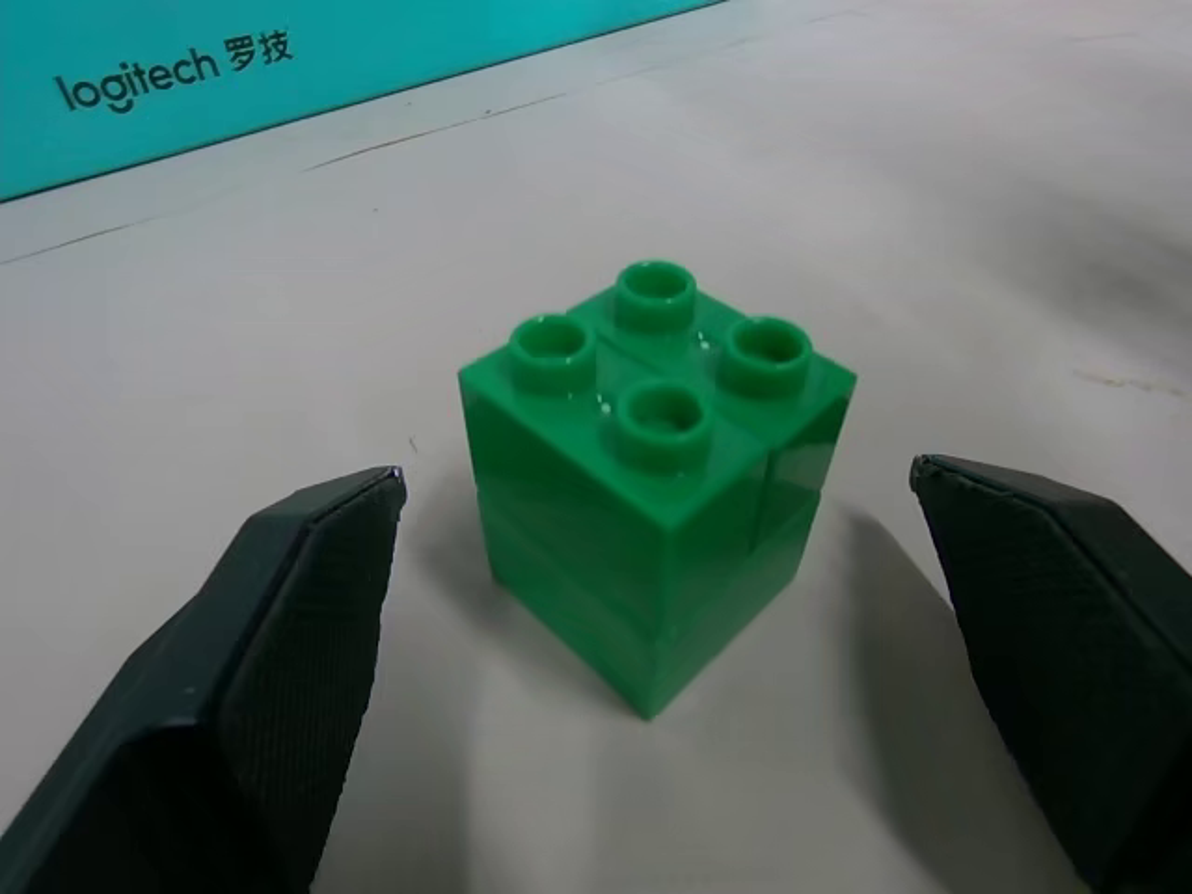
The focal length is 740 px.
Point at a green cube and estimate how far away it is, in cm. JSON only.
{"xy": [652, 485], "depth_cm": 6.5}
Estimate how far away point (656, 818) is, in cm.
7.6
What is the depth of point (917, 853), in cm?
7.2
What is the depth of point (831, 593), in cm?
9.6
